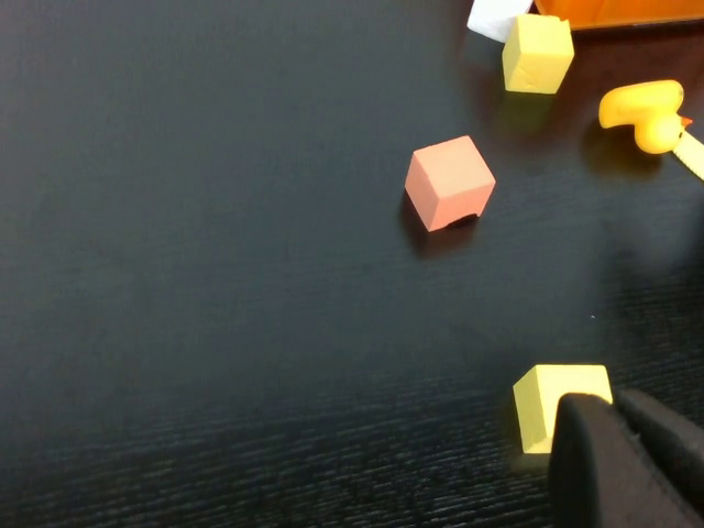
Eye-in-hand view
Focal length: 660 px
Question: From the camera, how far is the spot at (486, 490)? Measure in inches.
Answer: 13.4 in

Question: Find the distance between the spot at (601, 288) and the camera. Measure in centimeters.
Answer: 40.4 cm

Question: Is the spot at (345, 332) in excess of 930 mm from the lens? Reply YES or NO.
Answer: NO

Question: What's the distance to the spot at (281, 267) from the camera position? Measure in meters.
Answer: 0.398 m

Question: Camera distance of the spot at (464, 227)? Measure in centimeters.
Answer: 42.1 cm

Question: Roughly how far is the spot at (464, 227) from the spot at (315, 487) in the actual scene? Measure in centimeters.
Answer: 18.6 cm

